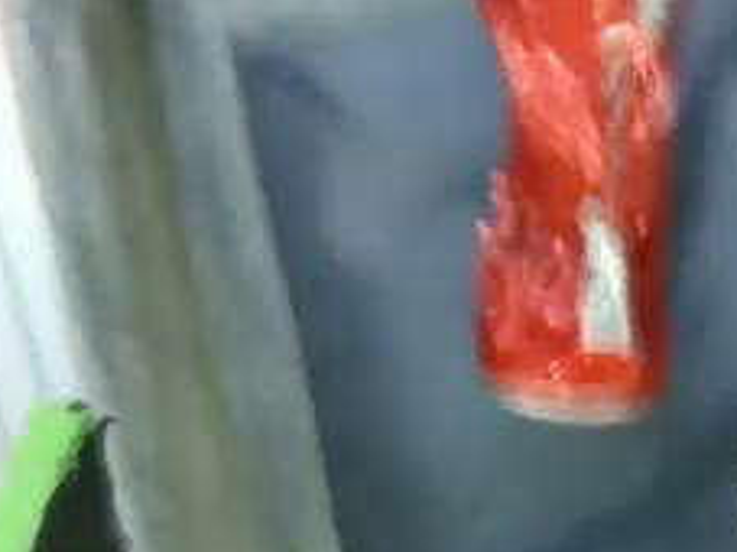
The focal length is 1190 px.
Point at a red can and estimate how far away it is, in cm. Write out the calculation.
Pixel: (576, 167)
Edges: (501, 157), (673, 157)
Apparent size = 673 - 501 = 172 px
Actual size ≈ 4.4 cm
Distance = focal length * actual size / apparent size = 1190 * 4.4 / 172 = 30.4 cm
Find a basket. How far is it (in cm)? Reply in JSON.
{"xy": [118, 193], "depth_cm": 29.4}
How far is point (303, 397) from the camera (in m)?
0.35
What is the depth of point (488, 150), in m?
0.33
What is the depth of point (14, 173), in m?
0.51
